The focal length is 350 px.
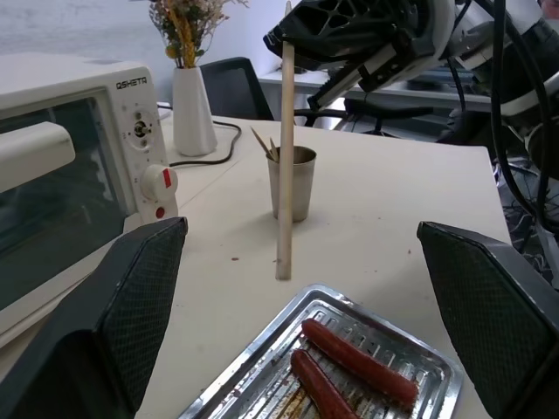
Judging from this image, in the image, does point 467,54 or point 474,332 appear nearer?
point 474,332

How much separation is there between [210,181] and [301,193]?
0.201m

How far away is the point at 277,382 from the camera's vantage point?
251mm

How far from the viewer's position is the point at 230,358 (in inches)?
10.99

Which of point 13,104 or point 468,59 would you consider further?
point 468,59

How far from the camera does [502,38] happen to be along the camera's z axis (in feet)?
0.689

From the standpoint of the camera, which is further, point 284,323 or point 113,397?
point 284,323

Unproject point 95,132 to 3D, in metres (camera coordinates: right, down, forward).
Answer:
(-0.155, -0.067, 0.292)

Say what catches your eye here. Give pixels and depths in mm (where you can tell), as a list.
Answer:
- thin pale skewer (286, 157)
- cup (302, 189): 425 mm

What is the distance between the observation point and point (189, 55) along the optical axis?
22.72 inches

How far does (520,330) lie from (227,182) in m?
0.524

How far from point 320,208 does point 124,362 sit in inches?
17.17

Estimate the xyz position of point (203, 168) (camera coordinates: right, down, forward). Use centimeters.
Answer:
(-13.1, -7.6, 61.2)

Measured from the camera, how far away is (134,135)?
326mm

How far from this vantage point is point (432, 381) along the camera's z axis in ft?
0.833

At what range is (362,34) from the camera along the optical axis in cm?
17.5

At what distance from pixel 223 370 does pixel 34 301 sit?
15.8 centimetres

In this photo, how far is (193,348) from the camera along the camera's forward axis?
28.8 cm
